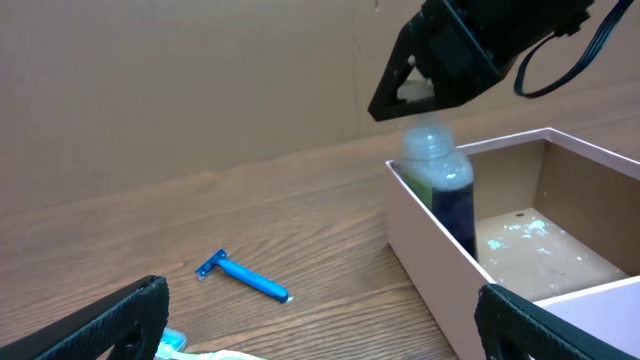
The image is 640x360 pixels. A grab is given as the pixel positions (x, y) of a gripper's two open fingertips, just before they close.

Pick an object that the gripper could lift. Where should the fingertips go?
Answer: [[230, 290], [256, 269]]

